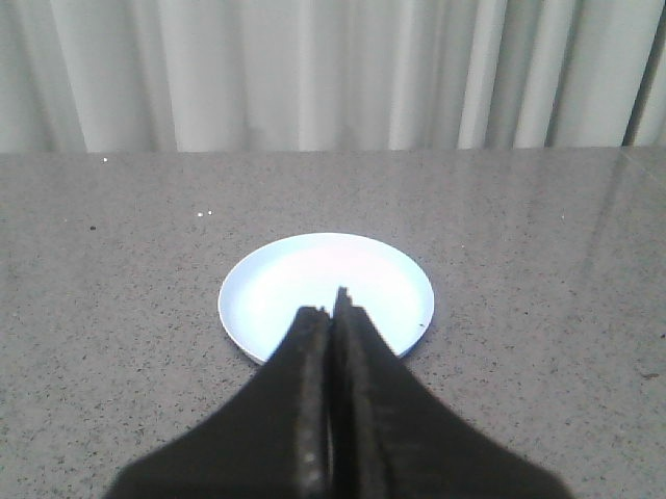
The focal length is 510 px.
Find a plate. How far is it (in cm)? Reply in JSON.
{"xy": [299, 270], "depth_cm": 49.5}
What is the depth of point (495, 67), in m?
0.697
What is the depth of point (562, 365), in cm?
39.4
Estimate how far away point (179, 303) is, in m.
0.460
